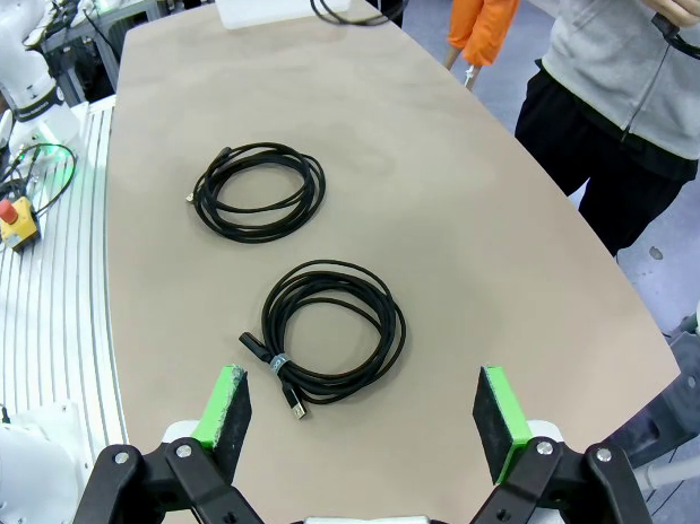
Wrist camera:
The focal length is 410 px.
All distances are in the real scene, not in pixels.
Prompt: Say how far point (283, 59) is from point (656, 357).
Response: ~760 millimetres

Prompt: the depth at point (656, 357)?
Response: ~378 millimetres

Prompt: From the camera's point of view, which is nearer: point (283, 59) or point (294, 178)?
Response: Point (294, 178)

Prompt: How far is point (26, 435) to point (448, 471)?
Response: ~511 millimetres

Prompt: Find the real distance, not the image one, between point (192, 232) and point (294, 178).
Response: ~145 millimetres

